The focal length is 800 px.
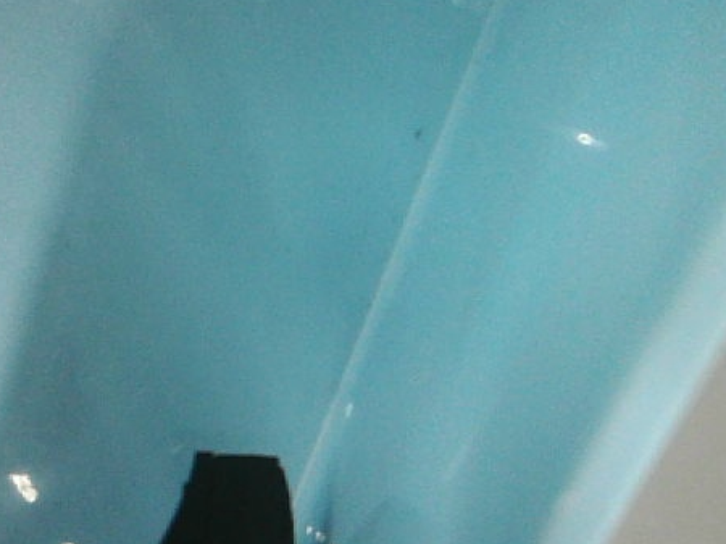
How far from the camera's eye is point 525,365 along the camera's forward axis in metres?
0.098

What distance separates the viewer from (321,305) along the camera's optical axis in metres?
0.159

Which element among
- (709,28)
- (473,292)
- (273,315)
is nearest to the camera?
(709,28)

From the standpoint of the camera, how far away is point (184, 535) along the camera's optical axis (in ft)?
0.304

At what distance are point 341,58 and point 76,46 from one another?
1.89 inches

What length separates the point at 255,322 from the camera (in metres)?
0.160

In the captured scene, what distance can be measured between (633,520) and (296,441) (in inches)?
3.02

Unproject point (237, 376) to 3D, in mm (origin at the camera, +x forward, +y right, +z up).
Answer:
(162, -26, -21)

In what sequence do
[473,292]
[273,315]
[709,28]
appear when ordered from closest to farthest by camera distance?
[709,28], [473,292], [273,315]

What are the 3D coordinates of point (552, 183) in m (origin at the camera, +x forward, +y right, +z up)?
(0.123, 0.029, 0.014)

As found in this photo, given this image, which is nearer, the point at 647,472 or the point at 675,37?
the point at 675,37

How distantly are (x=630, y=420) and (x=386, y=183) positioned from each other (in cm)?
6.3

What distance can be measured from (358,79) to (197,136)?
0.032 metres

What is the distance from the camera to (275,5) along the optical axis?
0.145 meters

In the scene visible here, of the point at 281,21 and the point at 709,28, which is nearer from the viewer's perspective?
the point at 709,28

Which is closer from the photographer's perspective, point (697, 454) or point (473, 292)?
point (473, 292)

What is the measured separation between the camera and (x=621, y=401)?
12.9 cm

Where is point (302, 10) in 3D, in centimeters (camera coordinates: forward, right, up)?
(14.5, -1.1, 4.7)

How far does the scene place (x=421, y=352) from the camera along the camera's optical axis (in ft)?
0.441

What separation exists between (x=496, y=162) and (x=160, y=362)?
78mm

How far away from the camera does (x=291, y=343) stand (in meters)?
0.161

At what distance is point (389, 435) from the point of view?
0.446 ft

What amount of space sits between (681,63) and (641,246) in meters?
0.022
